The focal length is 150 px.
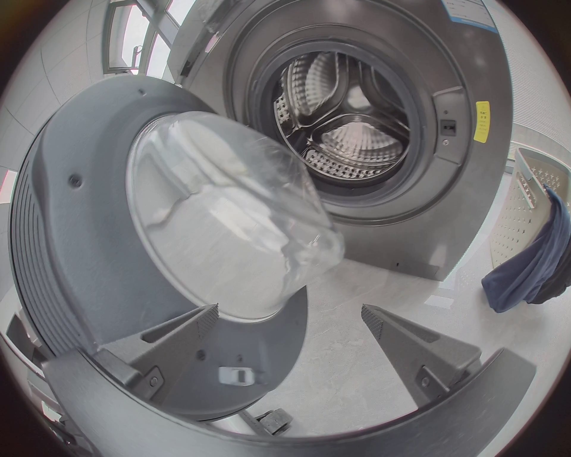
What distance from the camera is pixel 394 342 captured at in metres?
0.06

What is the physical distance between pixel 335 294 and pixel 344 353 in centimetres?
20.2

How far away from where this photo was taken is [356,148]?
1.540ft

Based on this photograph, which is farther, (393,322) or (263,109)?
(263,109)

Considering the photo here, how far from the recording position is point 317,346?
422 millimetres

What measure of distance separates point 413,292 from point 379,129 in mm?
524

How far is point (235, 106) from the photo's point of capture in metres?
0.27

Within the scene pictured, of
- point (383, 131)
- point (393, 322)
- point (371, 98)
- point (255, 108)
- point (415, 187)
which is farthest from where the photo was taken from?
point (383, 131)

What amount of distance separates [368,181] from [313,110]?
35.8 cm

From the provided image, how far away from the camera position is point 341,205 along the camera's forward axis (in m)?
0.36

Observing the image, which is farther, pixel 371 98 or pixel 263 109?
pixel 371 98

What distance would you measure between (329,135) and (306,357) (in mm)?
774

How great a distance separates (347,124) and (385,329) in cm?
56.2

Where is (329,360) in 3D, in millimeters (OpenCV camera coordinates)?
(134, 408, 377)

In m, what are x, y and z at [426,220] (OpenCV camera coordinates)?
(0.275, -0.016, 0.237)

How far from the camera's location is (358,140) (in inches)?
17.80

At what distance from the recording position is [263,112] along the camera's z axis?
10.51 inches

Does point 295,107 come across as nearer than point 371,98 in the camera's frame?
No

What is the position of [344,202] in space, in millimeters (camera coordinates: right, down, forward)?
(135, -58, 340)

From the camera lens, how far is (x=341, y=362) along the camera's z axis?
1.173ft

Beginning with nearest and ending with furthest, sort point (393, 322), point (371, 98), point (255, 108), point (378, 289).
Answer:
point (393, 322), point (255, 108), point (371, 98), point (378, 289)

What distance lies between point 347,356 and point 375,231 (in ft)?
1.25

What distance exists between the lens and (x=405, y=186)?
0.731 ft
